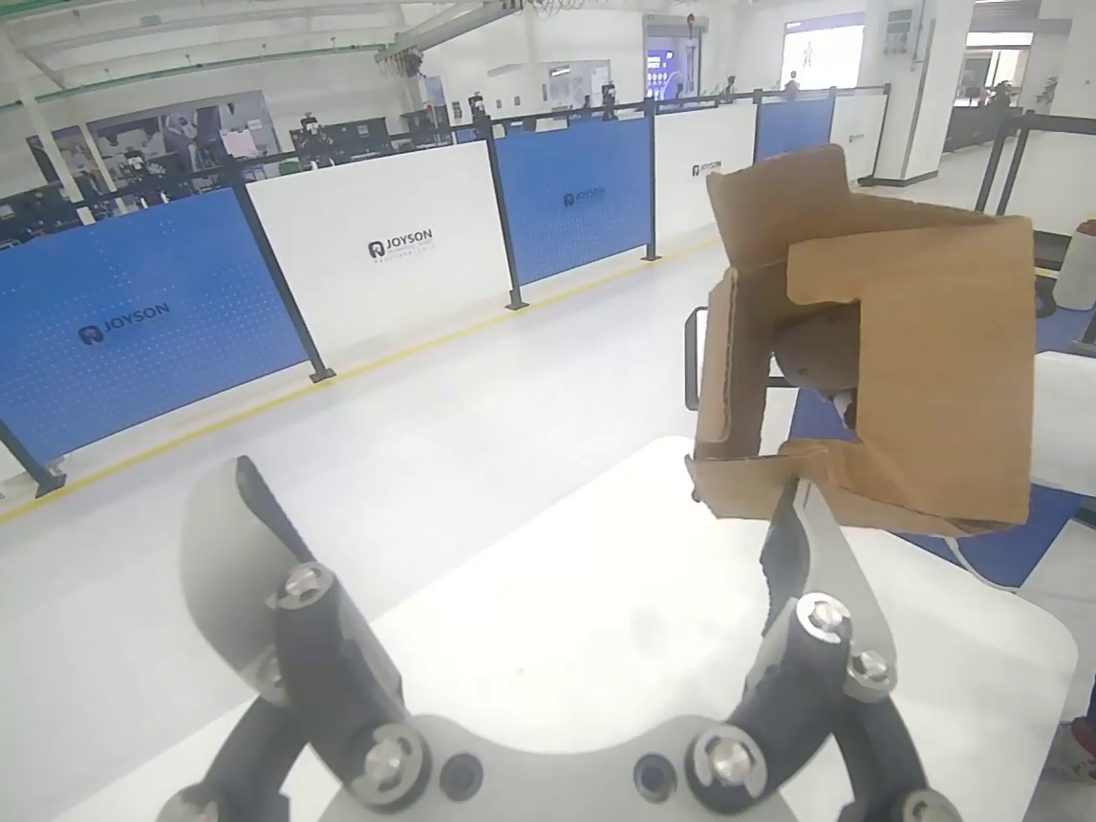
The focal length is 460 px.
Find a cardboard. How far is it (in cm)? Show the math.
Position in the image: (924, 293)
Edges: (855, 525), (877, 196)
Size in pixels = √((877 - 855)² + (525 - 196)²) = 330 px
Real size ≈ 9.2 cm
Depth = focal length × real size / size in pixels = 460 × 9.2 / 330 = 12.8 cm
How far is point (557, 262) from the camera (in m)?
3.50
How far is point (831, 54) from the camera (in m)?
4.57
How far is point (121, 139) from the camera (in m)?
3.64
